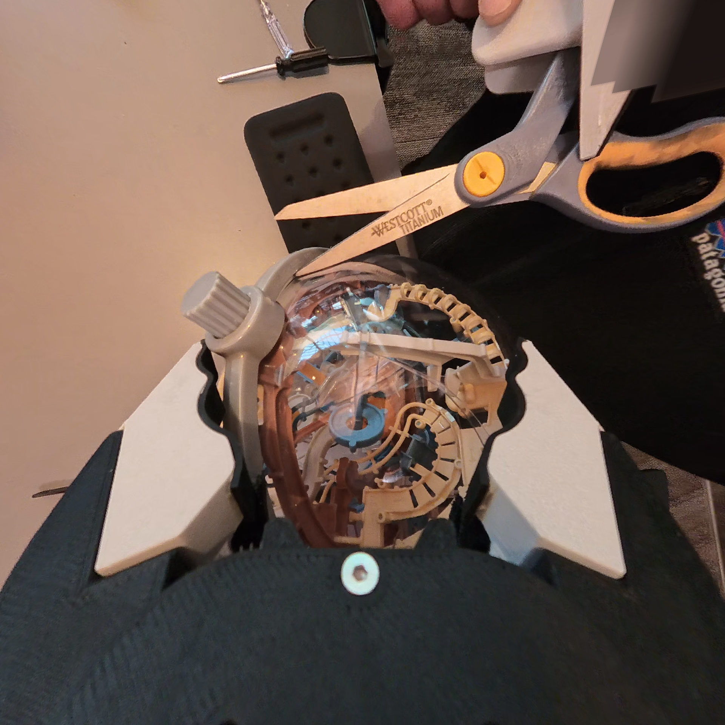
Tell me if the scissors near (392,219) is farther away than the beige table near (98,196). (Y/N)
N.
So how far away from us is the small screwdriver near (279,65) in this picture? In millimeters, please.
285 millimeters.
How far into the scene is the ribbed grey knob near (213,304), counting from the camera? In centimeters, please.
10.3 centimeters.
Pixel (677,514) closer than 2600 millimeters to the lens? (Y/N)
Y.
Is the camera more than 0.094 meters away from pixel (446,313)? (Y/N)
Y.
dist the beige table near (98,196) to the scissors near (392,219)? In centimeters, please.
28.2 centimeters.
